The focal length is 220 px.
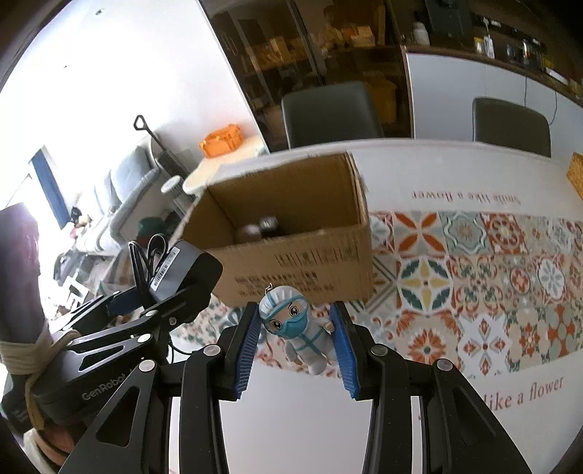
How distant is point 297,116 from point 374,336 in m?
0.872

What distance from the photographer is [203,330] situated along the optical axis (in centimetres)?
35.5

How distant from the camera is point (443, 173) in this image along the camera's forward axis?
40.5 cm

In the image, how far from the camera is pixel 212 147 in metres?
1.456

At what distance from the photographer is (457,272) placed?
10.90 inches

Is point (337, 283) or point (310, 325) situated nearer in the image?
point (310, 325)

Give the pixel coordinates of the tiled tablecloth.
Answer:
(491, 276)

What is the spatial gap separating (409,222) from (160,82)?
6.704ft

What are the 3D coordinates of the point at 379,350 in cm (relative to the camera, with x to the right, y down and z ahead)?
(3.1, 3.6, 7.2)

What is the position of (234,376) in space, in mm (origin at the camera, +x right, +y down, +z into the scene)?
(-20, 42, 65)

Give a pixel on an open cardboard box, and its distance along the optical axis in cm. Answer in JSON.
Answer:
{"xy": [302, 274], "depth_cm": 25.6}

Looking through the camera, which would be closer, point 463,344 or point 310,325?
point 310,325

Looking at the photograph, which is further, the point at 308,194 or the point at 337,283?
the point at 308,194

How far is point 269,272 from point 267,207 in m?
0.146

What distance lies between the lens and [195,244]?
29.9 centimetres

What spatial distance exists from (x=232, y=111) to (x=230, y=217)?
146.2 cm

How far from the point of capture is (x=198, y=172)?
4.766 ft

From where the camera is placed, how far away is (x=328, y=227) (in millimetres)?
390

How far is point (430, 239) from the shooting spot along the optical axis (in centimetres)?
32.7
